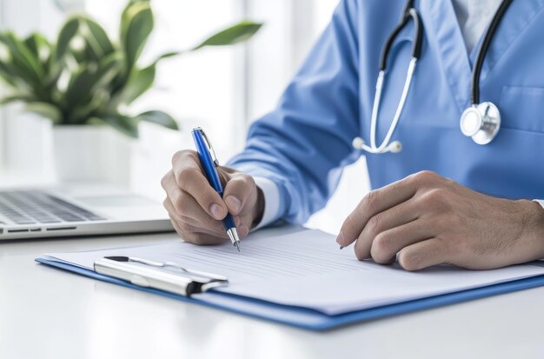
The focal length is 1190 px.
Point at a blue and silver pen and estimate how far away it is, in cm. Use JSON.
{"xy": [214, 177], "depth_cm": 109.7}
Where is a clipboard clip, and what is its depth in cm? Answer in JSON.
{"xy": [159, 275], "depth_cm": 92.5}
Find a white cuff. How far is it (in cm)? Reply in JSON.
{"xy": [268, 201], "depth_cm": 119.9}
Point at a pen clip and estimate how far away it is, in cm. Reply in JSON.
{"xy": [208, 147], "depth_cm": 110.7}
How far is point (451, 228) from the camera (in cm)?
96.9
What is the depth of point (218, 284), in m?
0.91
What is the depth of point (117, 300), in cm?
91.4
